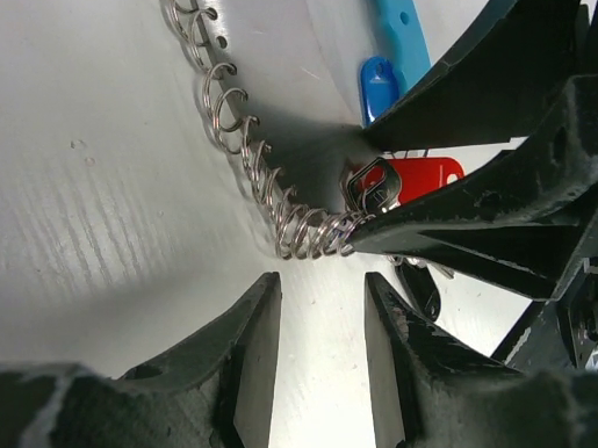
Along the camera's viewing axis, the spot at (338, 102) is 20.0 cm out.
Measured from the camera, the spot at (63, 203) is 12.8 cm away.
Between the spot at (528, 282) and the spot at (368, 47), the greater distance from the camera belongs to the spot at (368, 47).
As the crow flies, the spot at (368, 47) to the spot at (338, 102) is 3.9 cm.
In the comparison between the spot at (505, 168) and the spot at (460, 306), the closer to the camera is the spot at (505, 168).
Measured from the camera, the spot at (360, 78) is 20.8 cm away.
